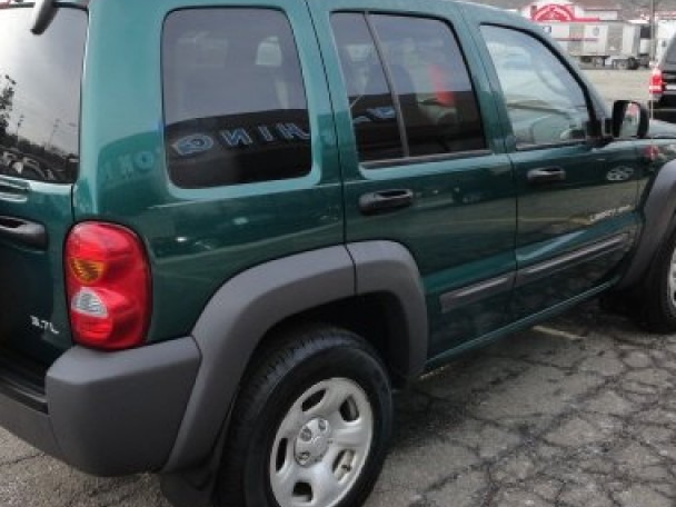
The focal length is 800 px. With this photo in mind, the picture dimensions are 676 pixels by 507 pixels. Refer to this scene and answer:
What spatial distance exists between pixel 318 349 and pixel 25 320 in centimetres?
89

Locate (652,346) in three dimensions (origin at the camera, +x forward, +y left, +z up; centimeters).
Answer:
(441, -165, -48)

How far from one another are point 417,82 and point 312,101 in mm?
575

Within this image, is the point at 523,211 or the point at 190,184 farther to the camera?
the point at 523,211

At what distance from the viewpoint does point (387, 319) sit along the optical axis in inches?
111

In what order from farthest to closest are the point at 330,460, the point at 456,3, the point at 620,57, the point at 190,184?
the point at 620,57 > the point at 456,3 > the point at 330,460 > the point at 190,184

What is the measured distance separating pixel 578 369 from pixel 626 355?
0.35 metres

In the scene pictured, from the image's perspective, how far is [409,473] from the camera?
3.11 metres

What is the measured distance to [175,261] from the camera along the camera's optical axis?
213 centimetres

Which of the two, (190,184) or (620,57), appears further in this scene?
(620,57)

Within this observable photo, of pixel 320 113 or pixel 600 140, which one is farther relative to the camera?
pixel 600 140

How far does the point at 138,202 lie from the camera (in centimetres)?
206

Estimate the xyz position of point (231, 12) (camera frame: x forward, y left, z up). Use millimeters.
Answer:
(2373, 323, 735)

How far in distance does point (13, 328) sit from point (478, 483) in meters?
1.76

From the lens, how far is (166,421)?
7.19ft

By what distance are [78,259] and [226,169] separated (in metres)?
0.49

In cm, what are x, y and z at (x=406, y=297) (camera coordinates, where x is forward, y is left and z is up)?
(274, -23, -15)

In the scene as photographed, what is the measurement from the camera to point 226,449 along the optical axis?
237 cm

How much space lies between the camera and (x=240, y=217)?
2246mm

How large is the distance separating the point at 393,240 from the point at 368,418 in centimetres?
61

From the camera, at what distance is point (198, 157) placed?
2.20 meters

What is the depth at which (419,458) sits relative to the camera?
321 cm

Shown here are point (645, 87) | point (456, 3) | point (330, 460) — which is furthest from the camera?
point (645, 87)
